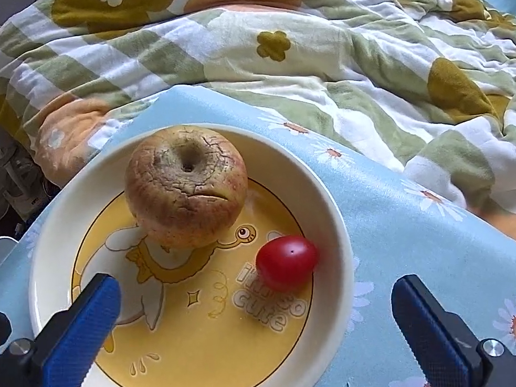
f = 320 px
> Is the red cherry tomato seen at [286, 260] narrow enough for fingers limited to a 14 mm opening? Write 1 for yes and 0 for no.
0
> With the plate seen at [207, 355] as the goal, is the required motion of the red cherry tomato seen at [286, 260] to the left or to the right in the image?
left
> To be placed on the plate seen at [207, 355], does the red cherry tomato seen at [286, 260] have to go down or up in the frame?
down
